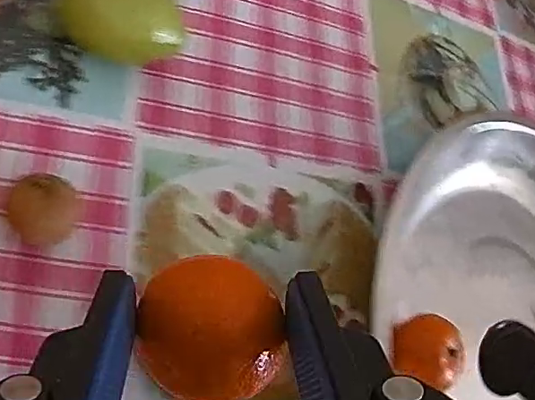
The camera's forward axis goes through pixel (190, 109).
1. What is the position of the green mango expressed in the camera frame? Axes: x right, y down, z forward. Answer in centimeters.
-3.3, -5.0, 20.7
